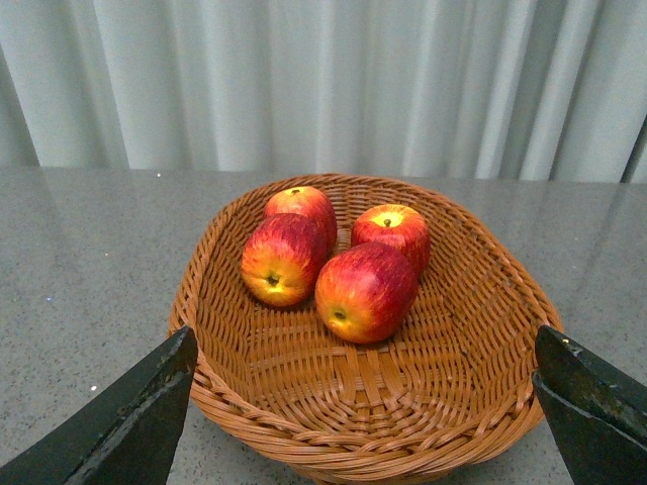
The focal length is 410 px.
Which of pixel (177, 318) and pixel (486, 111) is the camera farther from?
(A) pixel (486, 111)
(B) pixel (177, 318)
A
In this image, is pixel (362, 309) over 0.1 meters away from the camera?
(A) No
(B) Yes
B
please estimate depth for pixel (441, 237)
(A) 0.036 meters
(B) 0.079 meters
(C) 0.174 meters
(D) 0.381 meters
D
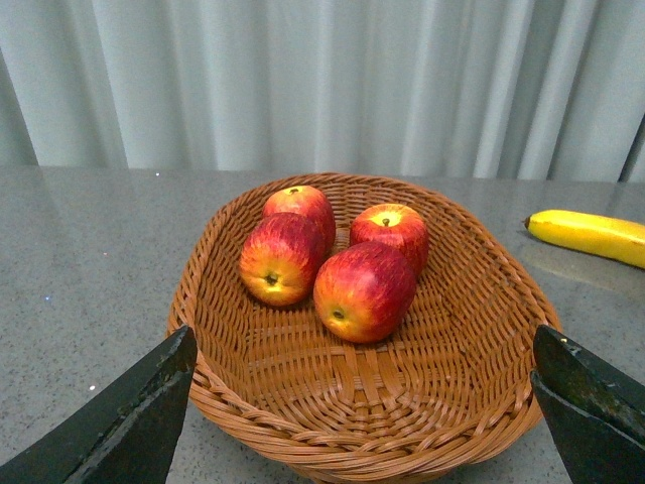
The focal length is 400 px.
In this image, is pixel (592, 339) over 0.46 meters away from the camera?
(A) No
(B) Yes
A
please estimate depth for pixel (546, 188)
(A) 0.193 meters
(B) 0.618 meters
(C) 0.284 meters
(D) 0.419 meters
B
